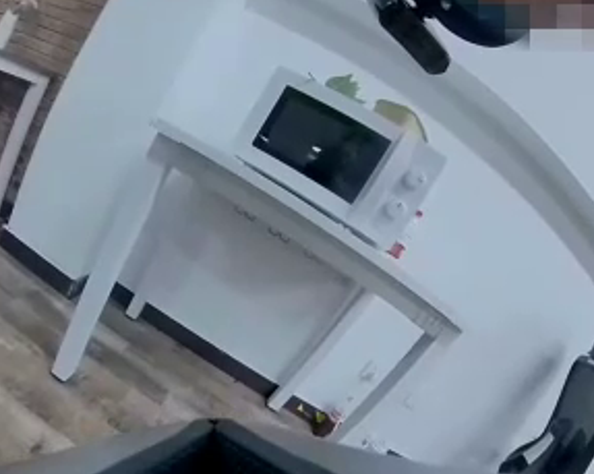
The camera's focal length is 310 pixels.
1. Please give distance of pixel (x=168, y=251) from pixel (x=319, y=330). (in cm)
Straight line: 68.6 centimeters.
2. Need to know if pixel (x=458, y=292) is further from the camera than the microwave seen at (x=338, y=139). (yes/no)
Yes
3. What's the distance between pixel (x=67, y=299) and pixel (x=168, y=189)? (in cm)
About 59.8 centimeters.
